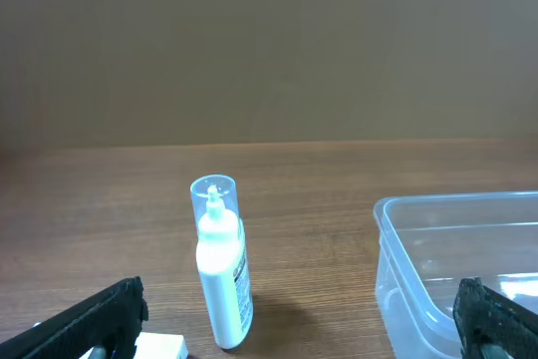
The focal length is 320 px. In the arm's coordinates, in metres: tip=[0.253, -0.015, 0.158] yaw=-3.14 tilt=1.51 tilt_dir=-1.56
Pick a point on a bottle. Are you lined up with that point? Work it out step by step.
Bottle: pixel (222, 255)
Where the gripper would land, going straight down: below the picture
Error right in the picture ≈ -0.049 m
Error up in the picture ≈ 0.088 m
Picture right, in the arm's axes = (cos(yaw), sin(yaw)) = (cos(-3.14), sin(-3.14)) = (-1.000, -0.002)
Picture up, in the arm's axes = (-sin(yaw), cos(yaw)) = (0.002, -1.000)
Move = error right × picture right + error up × picture up = -0.049 × (-1.000, -0.002) + 0.088 × (0.002, -1.000) = (0.049, -0.088) m
Target = tip + move = (0.253, -0.015) + (0.049, -0.088) = (0.302, -0.103) m
Length of the move = √(0.049² + (-0.088)²) = 0.101 m
Lined up (within 0.02 m)? 0.101 ≥ 0.02, so no
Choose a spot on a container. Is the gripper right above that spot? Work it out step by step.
Container: pixel (532, 240)
Where the gripper would land, going straight down: below the picture
Error right in the picture ≈ 0.217 m
Error up in the picture ≈ 0.170 m
Picture right, in the arm's axes = (cos(yaw), sin(yaw)) = (cos(-3.14), sin(-3.14)) = (-1.000, -0.002)
Picture up, in the arm's axes = (-sin(yaw), cos(yaw)) = (0.002, -1.000)
Move = error right × picture right + error up × picture up = 0.217 × (-1.000, -0.002) + 0.170 × (0.002, -1.000) = (-0.217, -0.170) m
Target = tip + move = (0.253, -0.015) + (-0.217, -0.170) = (0.036, -0.185) m
Length of the move = √((-0.217)² + (-0.170)²) = 0.276 m
Lined up (within 0.02 m)? 0.276 ≥ 0.02, so no
